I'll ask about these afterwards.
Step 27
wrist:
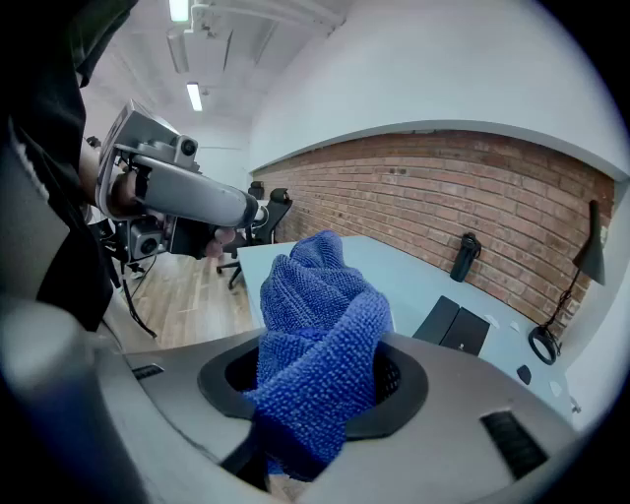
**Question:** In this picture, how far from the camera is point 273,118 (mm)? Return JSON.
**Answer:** {"answer_mm": 1902}

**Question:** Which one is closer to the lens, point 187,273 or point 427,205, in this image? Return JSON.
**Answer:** {"answer": "point 427,205"}

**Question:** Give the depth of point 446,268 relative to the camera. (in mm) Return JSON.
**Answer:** {"answer_mm": 592}

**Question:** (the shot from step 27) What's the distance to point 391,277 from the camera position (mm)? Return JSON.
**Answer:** {"answer_mm": 503}

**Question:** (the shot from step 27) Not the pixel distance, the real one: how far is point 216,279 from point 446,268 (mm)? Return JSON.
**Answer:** {"answer_mm": 2035}

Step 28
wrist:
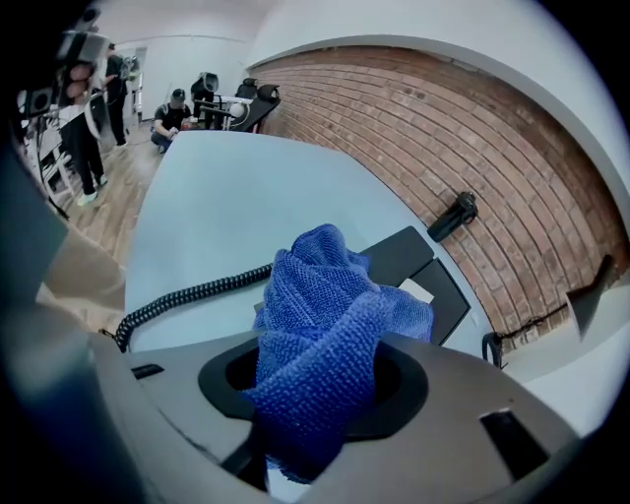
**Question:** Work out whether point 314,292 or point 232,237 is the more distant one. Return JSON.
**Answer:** {"answer": "point 232,237"}

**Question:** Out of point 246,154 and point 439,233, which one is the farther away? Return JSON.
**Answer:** {"answer": "point 439,233"}

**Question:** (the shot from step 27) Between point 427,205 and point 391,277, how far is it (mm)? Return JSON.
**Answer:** {"answer_mm": 466}

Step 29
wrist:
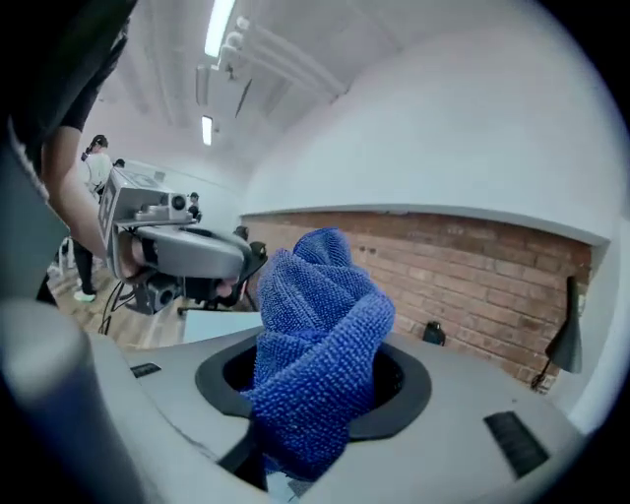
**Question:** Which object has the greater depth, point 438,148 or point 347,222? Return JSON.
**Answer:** {"answer": "point 347,222"}

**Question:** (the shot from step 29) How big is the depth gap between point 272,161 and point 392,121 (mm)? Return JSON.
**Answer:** {"answer_mm": 1807}

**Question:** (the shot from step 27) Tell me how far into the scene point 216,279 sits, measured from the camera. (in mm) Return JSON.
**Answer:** {"answer_mm": 1519}

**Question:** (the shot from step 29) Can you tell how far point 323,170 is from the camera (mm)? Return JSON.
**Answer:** {"answer_mm": 1126}

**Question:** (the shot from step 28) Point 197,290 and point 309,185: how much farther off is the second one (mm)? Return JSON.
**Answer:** {"answer_mm": 218}

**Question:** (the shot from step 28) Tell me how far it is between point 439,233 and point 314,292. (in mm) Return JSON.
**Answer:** {"answer_mm": 593}

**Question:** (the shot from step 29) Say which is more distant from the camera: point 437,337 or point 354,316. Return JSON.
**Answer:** {"answer": "point 437,337"}

